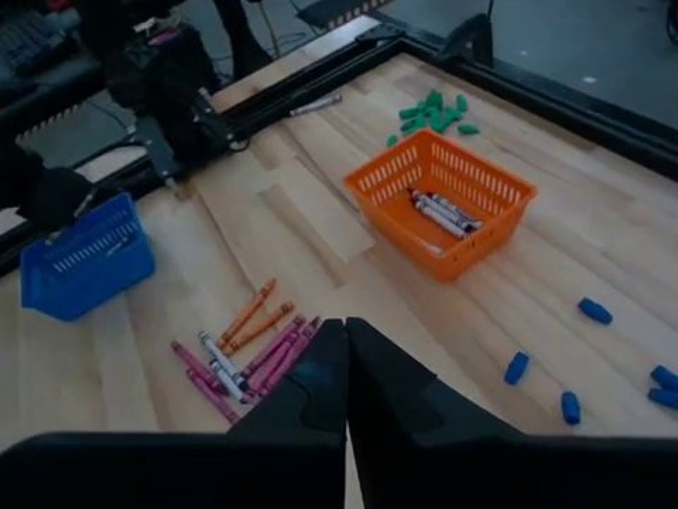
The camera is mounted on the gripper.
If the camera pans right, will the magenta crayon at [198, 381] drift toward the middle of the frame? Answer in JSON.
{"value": "no"}

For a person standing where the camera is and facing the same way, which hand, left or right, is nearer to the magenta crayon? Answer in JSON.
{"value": "left"}

